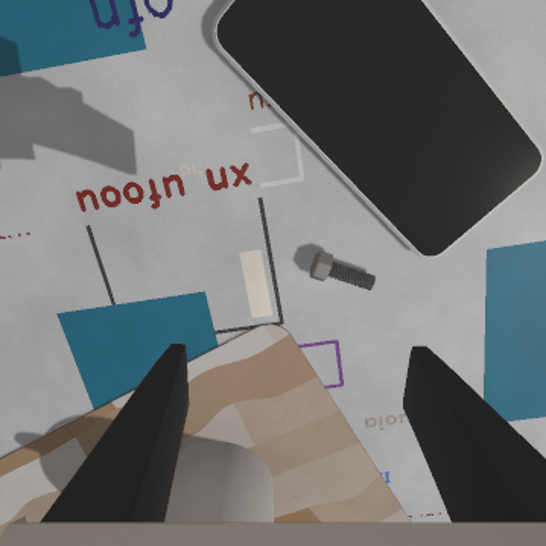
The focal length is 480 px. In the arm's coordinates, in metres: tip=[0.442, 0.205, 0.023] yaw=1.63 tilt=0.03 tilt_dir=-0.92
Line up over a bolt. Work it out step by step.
Bolt: at (339, 271)
Spot straight below the gripper: (286, 229)
Gap right in the image ≈ 0.026 m
Gap up in the image ≈ -0.018 m
Image right, in the arm's axes = (cos(yaw), sin(yaw)) = (cos(1.63), sin(1.63)) = (-0.059, 0.998)
Image up, in the arm's axes = (-sin(yaw), cos(yaw)) = (-0.998, -0.059)
Move = gap right × image right + gap up × image up = 0.026 × (-0.059, 0.998) + (-0.018) × (-0.998, -0.059) = (0.016, 0.027) m
Goal = tip + move = (0.442, 0.205) + (0.016, 0.027) = (0.458, 0.232) m
Distance to move = √(0.016² + 0.027²) = 0.031 m
Already lined up (within 0.02 m)? 0.031 ≥ 0.02, so no
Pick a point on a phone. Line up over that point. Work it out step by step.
Phone: at (387, 108)
Spot straight below the gripper: (286, 229)
Gap right in the image ≈ 0.040 m
Gap up in the image ≈ 0.055 m
Image right, in the arm's axes = (cos(yaw), sin(yaw)) = (cos(1.63), sin(1.63)) = (-0.059, 0.998)
Image up, in the arm's axes = (-sin(yaw), cos(yaw)) = (-0.998, -0.059)
Move = gap right × image right + gap up × image up = 0.040 × (-0.059, 0.998) + 0.055 × (-0.998, -0.059) = (-0.057, 0.037) m
Goal = tip + move = (0.442, 0.205) + (-0.057, 0.037) = (0.385, 0.242) m
Distance to move = √((-0.057)² + 0.037²) = 0.068 m
Already lined up (within 0.02 m)? 0.068 ≥ 0.02, so no
